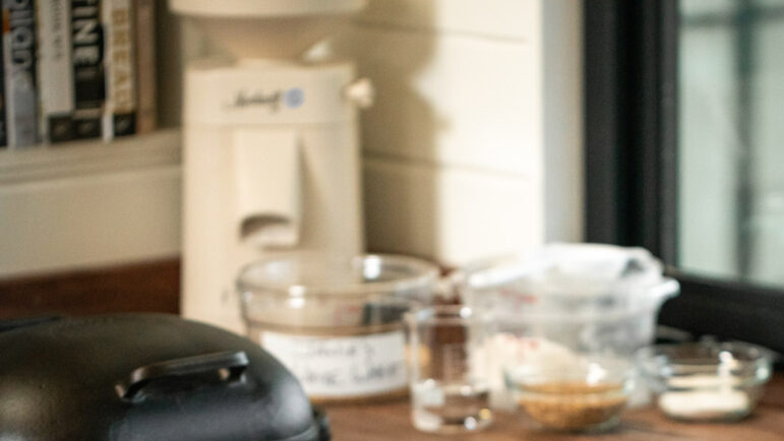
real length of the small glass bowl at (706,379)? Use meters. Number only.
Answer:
0.125
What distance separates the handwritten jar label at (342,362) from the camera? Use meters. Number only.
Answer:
2.668
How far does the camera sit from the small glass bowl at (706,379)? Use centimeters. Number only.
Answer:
257.3
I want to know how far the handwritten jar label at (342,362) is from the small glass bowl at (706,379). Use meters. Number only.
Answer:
0.374
